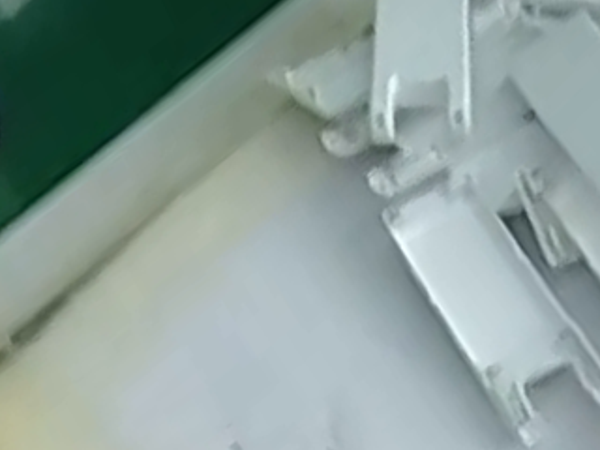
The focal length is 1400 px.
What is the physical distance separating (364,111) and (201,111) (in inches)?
2.89

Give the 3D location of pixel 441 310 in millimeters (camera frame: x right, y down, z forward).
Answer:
(51, 31, 503)

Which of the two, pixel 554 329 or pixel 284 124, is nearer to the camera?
pixel 554 329

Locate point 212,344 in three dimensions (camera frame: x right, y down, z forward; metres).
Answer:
(-0.031, 0.042, 0.499)

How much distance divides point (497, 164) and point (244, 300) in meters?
0.11

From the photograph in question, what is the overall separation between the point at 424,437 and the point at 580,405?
2.14 inches

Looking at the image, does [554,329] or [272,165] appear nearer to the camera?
[554,329]

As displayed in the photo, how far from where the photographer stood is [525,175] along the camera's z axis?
1.694 ft

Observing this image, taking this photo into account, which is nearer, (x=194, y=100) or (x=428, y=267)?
(x=428, y=267)

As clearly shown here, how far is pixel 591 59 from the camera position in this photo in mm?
529

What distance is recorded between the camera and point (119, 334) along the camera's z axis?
0.51 meters

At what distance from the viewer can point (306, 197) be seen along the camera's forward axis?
53.1 cm

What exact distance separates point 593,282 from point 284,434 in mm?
124

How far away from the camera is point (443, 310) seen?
50.2 cm

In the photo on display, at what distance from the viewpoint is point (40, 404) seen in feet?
1.62

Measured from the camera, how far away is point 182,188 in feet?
1.80

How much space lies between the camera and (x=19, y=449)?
484 mm

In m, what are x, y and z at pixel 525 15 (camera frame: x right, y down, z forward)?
(0.092, -0.085, 0.569)

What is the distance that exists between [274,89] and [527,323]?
0.474 feet

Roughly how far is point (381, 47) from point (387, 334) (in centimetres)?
12.2

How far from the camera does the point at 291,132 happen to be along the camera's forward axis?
550mm
